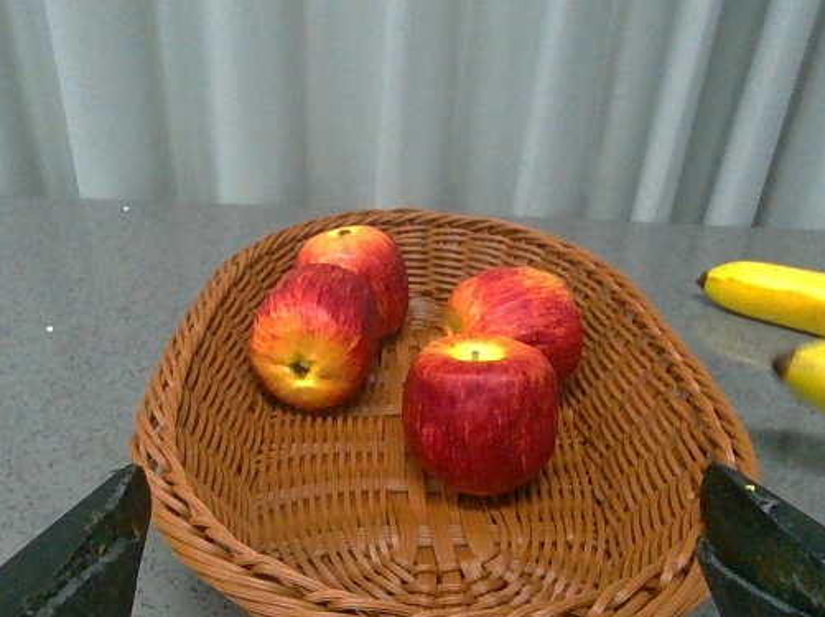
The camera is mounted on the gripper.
Q1. How much should the claw move across and up or down to aim at the wicker basket at 430,594? Answer in a sentence.
A1. Correction is 1.9 centimeters to the right and 13.6 centimeters down.

Q2. Please report the left/right offset of the red apple at 361,249 from the gripper. Tell me briefly.
A2. 0.5 centimeters to the left or so.

Q3. How far is the wicker basket at 430,594 from me, looking through this camera? Tell me briefly.
A3. Close to 24.4 centimeters.

Q4. In the direction the fingers point, how far is the red apple at 361,249 ahead of the jaws? Answer in a sentence.
A4. It's 27.2 centimeters.

